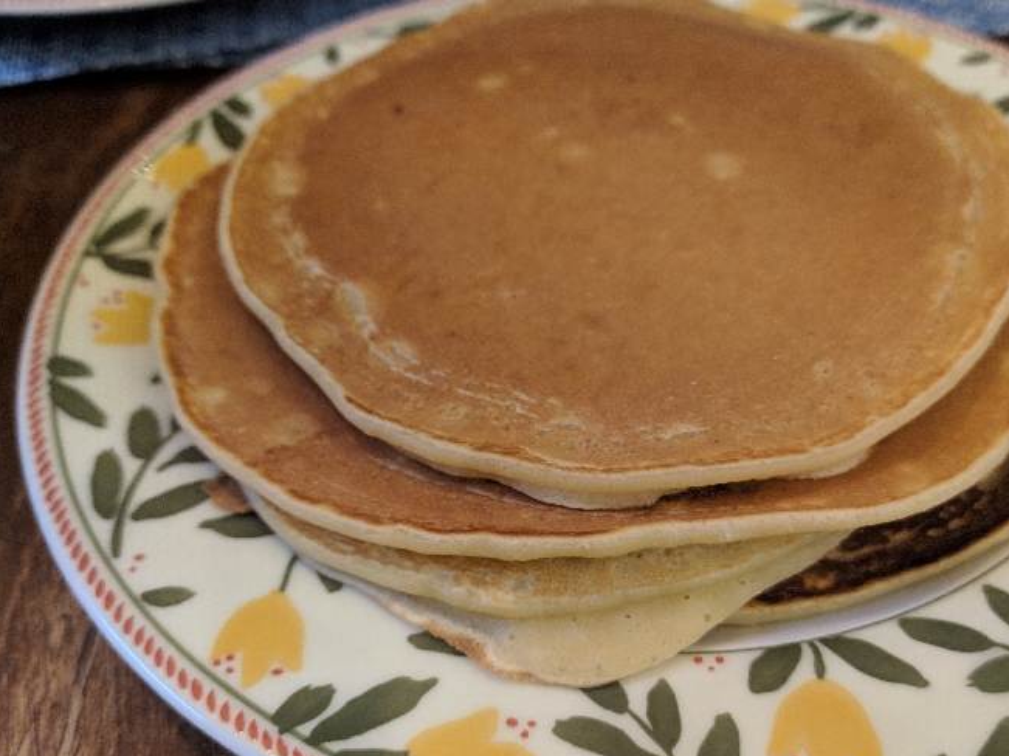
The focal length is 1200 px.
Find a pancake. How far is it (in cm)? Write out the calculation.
Position in the image: (495, 516)
Edge pixels: (179, 405), (978, 479)
Size in the image = √((978 - 179)² + (479 - 405)²) = 802 px
Actual size ≈ 14.0 cm
Distance = focal length · actual size / size in the image = 1200 · 14.0 / 802 = 20.9 cm
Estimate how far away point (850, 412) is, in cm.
20.3
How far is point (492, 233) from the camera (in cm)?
23.6
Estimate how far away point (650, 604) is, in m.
0.20
